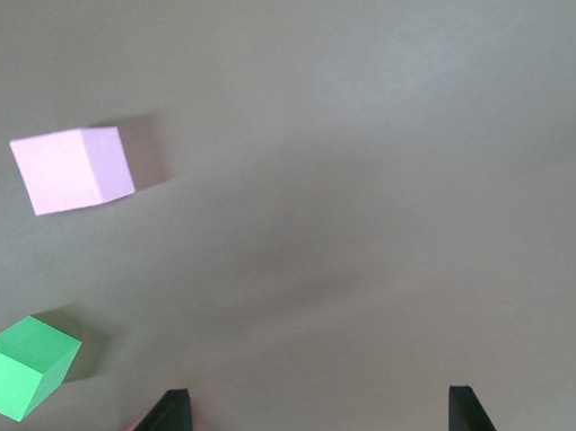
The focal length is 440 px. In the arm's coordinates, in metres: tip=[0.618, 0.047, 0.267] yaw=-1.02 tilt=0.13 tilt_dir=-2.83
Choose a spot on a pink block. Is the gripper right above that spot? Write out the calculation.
Pink block: pixel (73, 167)
Spot straight below the gripper: (343, 230)
Gap right in the picture ~ -0.217 m
Gap up in the picture ~ 0.069 m
Picture right, in the arm's axes = (cos(yaw), sin(yaw)) = (cos(-1.02), sin(-1.02)) = (0.523, -0.852)
Picture up, in the arm's axes = (-sin(yaw), cos(yaw)) = (0.852, 0.523)
Move = gap right * picture right + gap up * picture up = -0.217 * (0.523, -0.852) + 0.069 * (0.852, 0.523) = (-0.055, 0.221) m
New position = tip + move = (0.618, 0.047) + (-0.055, 0.221) = (0.563, 0.268) m
Distance to move = sqrt((-0.055)**2 + 0.221**2) = 0.228 m
Lined up (within 0.02 m)? 0.228 >= 0.02, so no
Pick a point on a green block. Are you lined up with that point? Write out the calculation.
Green block: pixel (28, 358)
Spot straight below the gripper: (343, 230)
Gap right in the picture ~ -0.298 m
Gap up in the picture ~ -0.110 m
Picture right, in the arm's axes = (cos(yaw), sin(yaw)) = (cos(-1.02), sin(-1.02)) = (0.523, -0.852)
Picture up, in the arm's axes = (-sin(yaw), cos(yaw)) = (0.852, 0.523)
Move = gap right * picture right + gap up * picture up = -0.298 * (0.523, -0.852) + (-0.110) * (0.852, 0.523) = (-0.250, 0.196) m
New position = tip + move = (0.618, 0.047) + (-0.250, 0.196) = (0.368, 0.243) m
Distance to move = sqrt((-0.250)**2 + 0.196**2) = 0.318 m
Lined up (within 0.02 m)? 0.318 >= 0.02, so no
